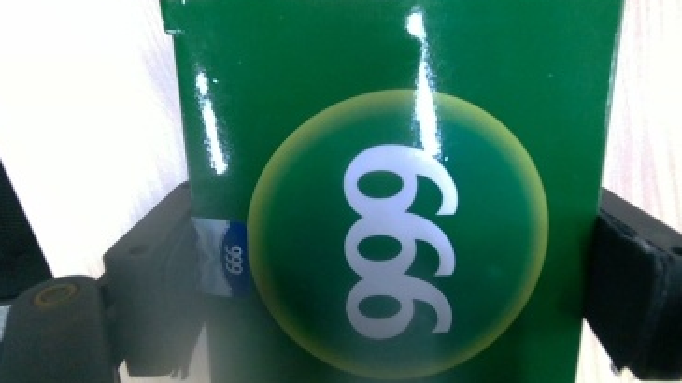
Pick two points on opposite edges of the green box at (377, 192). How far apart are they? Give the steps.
True size ≈ 7.5 cm
Edge pixels: (192, 193), (597, 191)
Size in the image = √((597 - 192)² + (193 - 191)²) = 405 px
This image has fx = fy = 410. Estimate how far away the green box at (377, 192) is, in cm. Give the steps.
Depth = focal length · true size / size in the image = 410 · 7.5 / 405 = 7.6 cm
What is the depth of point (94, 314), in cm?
5.9
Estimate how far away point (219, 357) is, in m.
0.084
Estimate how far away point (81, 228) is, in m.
0.196
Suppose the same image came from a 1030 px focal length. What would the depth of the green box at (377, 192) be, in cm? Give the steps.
Depth = focal length · true size / size in the image = 1030 · 7.5 / 405 = 19.1 cm
